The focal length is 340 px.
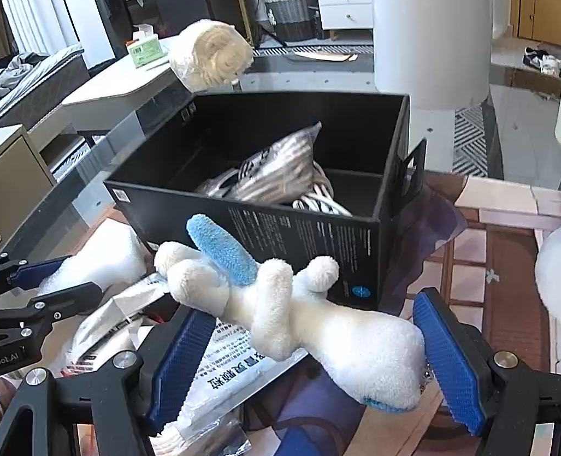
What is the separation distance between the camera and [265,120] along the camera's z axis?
25.7 cm

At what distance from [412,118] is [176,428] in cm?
33.8

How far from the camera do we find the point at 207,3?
1846 mm

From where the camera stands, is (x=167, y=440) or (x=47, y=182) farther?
(x=47, y=182)

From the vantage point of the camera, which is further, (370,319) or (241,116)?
(241,116)

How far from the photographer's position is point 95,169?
0.393 metres

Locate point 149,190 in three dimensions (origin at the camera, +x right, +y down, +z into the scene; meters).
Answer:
(-0.075, -0.020, 0.182)

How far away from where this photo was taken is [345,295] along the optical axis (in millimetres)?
182

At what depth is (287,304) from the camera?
0.105 m

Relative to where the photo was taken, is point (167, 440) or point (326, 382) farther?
point (326, 382)

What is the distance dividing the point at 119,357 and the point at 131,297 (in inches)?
4.06

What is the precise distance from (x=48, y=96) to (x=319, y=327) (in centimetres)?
200.0

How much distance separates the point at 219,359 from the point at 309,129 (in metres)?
0.165

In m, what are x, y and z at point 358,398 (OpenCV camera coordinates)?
(0.024, 0.055, 0.095)

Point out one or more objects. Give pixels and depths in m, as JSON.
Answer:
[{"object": "white plush toy", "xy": [300, 318], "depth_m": 0.106}, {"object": "striped bag", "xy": [276, 170], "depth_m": 0.203}]

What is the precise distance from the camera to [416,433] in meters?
0.131

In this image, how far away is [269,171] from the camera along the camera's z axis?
0.205 metres

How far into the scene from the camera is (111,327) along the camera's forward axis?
16.8 cm
